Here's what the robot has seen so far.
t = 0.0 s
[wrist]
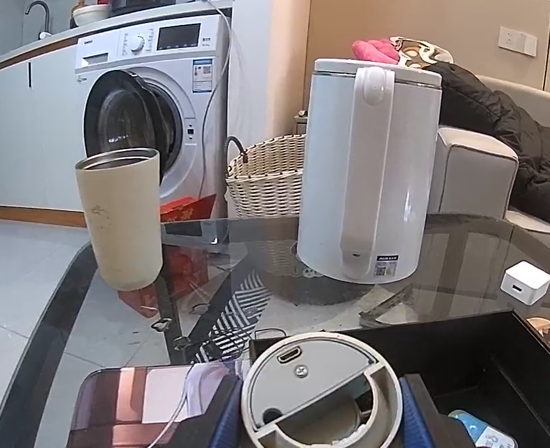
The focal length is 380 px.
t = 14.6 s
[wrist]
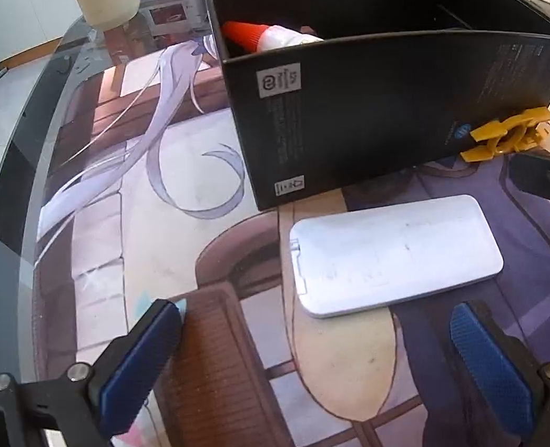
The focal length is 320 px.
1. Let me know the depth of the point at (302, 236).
4.8 inches
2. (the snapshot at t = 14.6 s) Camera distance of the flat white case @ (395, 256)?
4.5 inches
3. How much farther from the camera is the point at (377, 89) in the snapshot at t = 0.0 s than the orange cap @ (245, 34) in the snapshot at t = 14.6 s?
4.5 inches
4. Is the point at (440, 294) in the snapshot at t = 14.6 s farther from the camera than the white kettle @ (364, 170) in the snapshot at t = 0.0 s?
No
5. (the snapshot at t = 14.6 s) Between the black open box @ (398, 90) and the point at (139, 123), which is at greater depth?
The point at (139, 123)
